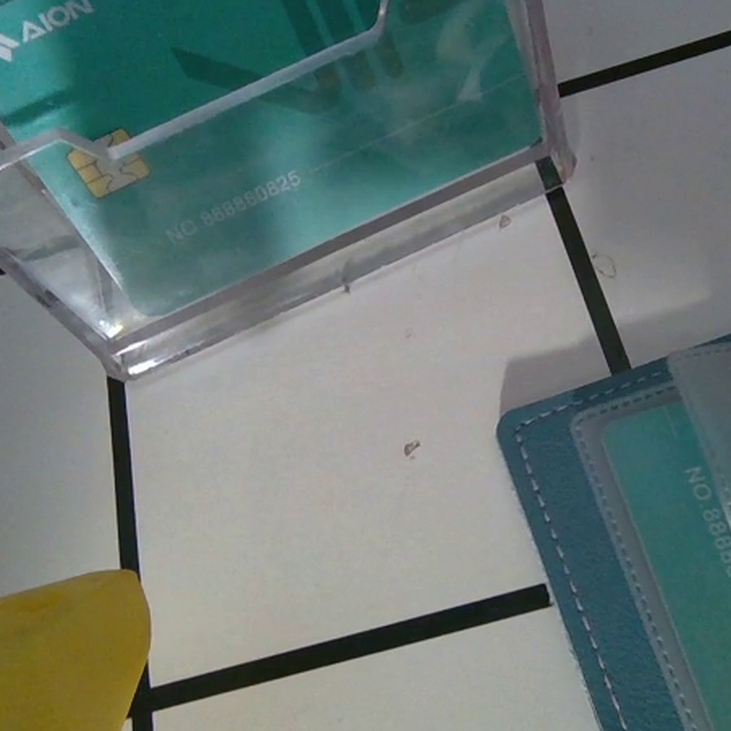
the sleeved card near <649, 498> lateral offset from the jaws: 3.1 cm to the right
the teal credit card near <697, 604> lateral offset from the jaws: 3.7 cm to the right
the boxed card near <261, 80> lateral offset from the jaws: 3.4 cm to the left
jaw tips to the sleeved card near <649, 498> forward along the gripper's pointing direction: 1.7 cm
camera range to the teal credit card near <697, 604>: 9.9 cm
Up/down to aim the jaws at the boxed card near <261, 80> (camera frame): up
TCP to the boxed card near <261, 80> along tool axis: 4.9 cm
